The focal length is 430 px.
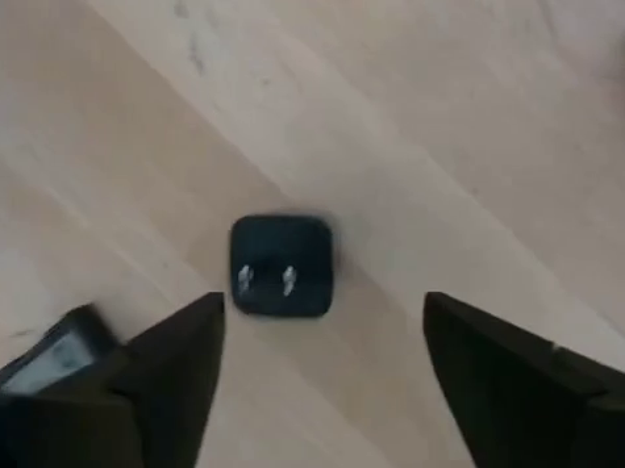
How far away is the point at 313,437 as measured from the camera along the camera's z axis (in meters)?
0.17

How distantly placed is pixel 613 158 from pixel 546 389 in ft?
0.38

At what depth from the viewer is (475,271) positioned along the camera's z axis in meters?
0.16

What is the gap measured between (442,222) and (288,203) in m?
0.06

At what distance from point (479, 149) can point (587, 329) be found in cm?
7.4

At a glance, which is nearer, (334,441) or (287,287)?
(287,287)

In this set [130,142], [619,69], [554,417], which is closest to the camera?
[554,417]

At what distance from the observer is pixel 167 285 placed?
0.17 metres

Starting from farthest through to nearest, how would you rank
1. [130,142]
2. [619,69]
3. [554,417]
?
[130,142] → [619,69] → [554,417]

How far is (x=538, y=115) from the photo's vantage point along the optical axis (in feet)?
0.49

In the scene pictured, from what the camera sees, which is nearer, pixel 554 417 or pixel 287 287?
pixel 554 417

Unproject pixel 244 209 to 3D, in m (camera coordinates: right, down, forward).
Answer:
(-0.027, -0.009, 0.166)

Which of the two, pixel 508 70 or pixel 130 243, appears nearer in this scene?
pixel 508 70

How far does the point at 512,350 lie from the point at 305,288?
3.32 inches

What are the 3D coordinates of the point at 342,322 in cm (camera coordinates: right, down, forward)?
(1.1, 3.4, 16.6)

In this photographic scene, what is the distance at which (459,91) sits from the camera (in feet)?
0.50

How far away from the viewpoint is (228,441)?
17.8 centimetres

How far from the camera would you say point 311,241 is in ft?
0.49

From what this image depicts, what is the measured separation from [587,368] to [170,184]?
0.15 m

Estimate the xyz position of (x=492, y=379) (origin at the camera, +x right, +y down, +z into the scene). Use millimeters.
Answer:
(32, 26, 79)

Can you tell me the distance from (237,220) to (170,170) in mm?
34

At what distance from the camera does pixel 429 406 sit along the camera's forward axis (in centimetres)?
16.5

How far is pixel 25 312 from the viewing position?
0.18 meters
